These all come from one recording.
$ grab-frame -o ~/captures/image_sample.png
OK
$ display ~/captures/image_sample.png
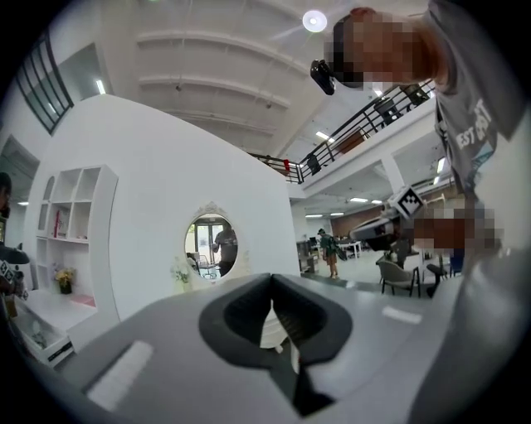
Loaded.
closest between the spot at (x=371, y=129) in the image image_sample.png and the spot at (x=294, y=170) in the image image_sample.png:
the spot at (x=371, y=129) in the image image_sample.png
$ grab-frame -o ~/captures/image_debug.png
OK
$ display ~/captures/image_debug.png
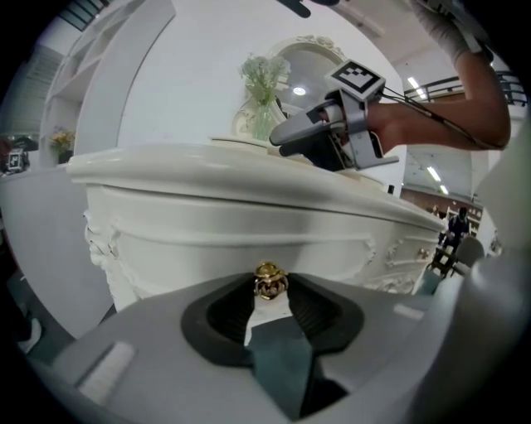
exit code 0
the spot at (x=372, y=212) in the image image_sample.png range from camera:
618 cm
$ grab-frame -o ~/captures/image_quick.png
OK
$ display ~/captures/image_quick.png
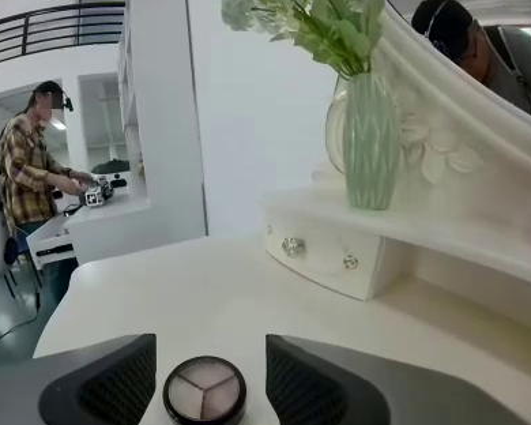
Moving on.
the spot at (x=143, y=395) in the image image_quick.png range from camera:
7 cm
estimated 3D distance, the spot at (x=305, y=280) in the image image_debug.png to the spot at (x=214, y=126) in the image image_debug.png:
57 cm
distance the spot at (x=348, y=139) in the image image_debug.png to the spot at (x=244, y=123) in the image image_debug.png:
42 cm
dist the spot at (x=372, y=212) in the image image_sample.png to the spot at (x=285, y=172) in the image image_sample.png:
606 cm
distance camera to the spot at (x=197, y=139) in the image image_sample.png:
125 cm
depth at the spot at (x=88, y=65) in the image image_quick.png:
176 cm
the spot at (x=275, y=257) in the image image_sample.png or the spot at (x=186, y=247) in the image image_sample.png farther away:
the spot at (x=275, y=257) in the image image_sample.png
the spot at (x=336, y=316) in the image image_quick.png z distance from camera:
19 cm
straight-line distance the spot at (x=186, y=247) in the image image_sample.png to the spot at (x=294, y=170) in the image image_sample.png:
477 cm
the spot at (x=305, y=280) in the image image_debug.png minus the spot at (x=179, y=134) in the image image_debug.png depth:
-33 cm
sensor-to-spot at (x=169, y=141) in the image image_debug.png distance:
42 cm
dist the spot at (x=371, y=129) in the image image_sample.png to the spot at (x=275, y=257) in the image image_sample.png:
355 cm
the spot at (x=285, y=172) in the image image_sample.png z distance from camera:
444 cm
